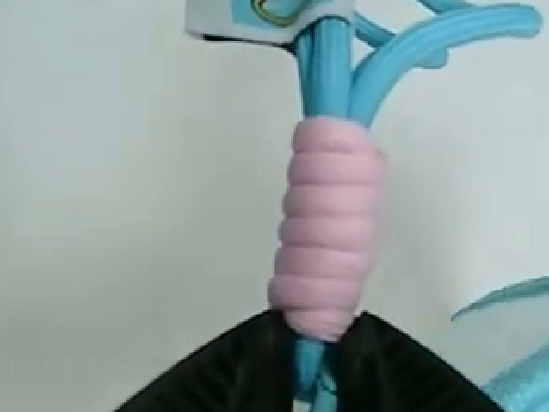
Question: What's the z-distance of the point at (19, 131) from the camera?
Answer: The depth of the point at (19, 131) is 42.9 cm.

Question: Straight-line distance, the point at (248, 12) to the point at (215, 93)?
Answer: Straight-line distance, the point at (248, 12) to the point at (215, 93): 25.4 cm.

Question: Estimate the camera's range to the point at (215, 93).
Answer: The estimated depth of the point at (215, 93) from the camera is 39.5 cm.

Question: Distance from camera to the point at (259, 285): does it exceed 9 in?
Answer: yes

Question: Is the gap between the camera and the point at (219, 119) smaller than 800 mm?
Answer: yes

